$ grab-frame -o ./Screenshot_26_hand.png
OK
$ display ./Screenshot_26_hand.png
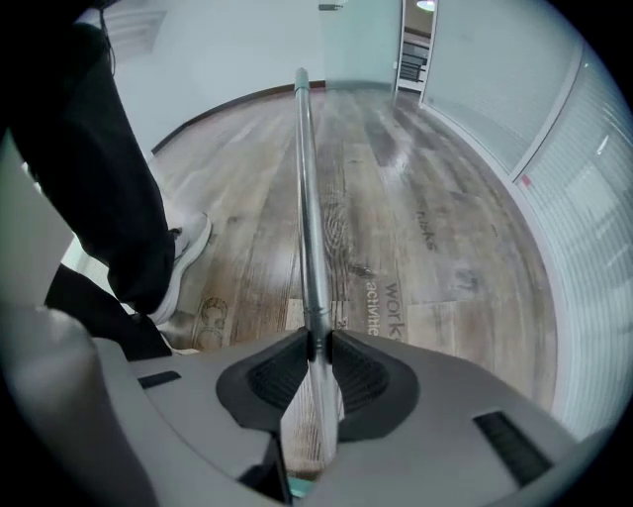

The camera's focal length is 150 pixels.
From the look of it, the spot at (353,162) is 0.353 meters from the camera.
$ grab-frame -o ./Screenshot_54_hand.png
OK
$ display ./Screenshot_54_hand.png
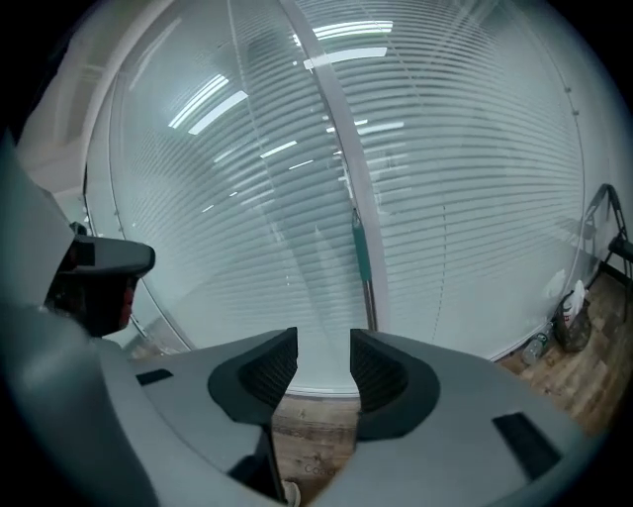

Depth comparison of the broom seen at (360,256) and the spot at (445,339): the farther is the spot at (445,339).
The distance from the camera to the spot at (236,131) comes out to 0.236 meters.
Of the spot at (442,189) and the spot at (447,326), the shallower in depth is the spot at (442,189).
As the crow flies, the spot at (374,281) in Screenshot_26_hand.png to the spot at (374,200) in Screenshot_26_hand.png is 0.172 meters.
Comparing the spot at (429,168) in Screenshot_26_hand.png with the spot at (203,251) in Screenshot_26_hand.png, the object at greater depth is the spot at (429,168) in Screenshot_26_hand.png.
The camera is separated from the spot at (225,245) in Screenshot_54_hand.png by 0.338 meters.
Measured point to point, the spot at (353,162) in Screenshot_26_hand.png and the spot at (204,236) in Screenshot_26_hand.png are 0.402 meters apart.
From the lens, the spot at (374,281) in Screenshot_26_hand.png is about 0.217 meters away.
